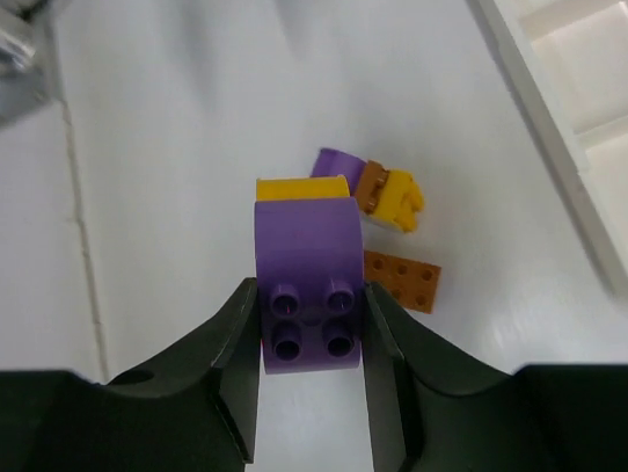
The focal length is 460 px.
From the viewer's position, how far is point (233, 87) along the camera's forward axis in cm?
38.6

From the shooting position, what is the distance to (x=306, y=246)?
0.429ft

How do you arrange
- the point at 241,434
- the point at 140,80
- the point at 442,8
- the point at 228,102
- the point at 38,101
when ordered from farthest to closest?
the point at 38,101 > the point at 140,80 > the point at 228,102 > the point at 442,8 > the point at 241,434

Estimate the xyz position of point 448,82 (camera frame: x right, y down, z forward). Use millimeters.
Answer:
(99, -112, 328)

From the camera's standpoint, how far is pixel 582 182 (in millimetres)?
242

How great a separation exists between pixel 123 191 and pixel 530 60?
0.336m

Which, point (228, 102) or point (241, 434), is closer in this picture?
point (241, 434)

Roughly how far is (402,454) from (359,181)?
211 mm

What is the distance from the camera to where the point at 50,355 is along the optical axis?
403 mm

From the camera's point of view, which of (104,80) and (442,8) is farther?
(104,80)

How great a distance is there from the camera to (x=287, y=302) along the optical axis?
5.26 inches

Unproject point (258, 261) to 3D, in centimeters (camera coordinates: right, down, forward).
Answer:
(-1.6, 0.7, 13.0)

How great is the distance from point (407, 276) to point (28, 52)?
438 millimetres

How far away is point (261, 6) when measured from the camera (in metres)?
0.389

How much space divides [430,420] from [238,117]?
35.1 centimetres

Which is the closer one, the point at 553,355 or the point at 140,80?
the point at 553,355

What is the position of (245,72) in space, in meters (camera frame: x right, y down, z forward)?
(-0.059, -0.139, 0.384)

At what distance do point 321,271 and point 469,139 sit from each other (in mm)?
229

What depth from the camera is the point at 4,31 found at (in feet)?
1.440

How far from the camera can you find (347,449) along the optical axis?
0.316 meters

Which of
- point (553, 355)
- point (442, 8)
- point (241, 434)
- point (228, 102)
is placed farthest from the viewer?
point (228, 102)

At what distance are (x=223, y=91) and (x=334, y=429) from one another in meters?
0.284

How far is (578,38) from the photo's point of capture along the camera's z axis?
300mm
